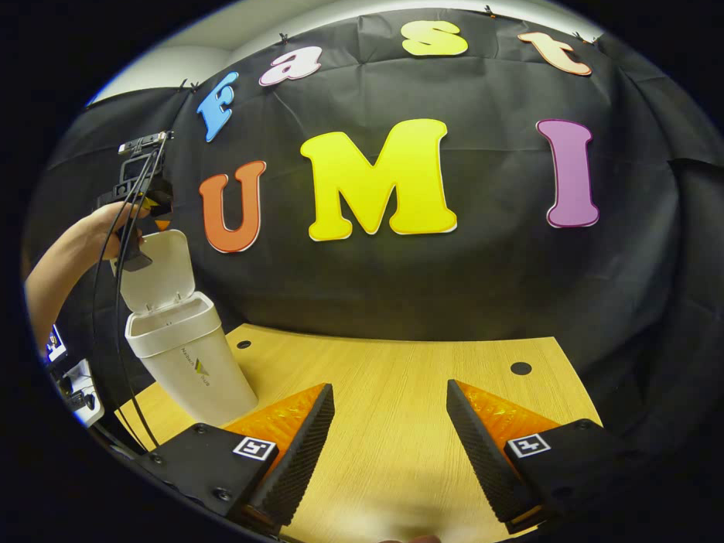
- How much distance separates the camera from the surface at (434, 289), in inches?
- 22.4 inches
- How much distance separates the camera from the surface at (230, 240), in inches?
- 27.9 inches
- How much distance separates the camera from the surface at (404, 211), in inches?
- 20.2 inches
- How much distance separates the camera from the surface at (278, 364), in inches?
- 24.6 inches
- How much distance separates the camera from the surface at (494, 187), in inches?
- 16.9 inches
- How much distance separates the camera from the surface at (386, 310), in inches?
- 25.3 inches
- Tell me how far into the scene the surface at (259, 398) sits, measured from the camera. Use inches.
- 19.1 inches
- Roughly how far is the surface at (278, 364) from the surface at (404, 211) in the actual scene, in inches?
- 22.2 inches
